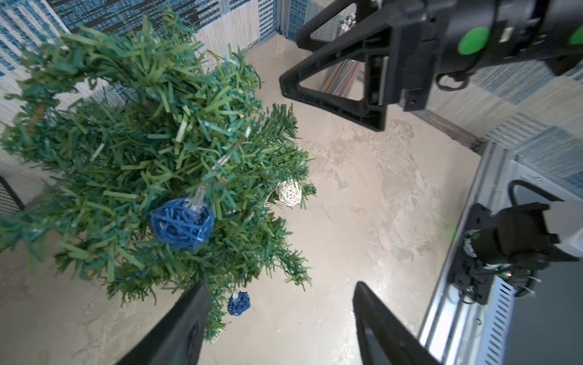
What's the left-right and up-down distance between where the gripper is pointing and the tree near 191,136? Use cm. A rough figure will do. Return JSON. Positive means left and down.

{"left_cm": 5, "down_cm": -6}

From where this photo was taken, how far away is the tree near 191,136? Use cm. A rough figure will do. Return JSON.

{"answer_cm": 12}

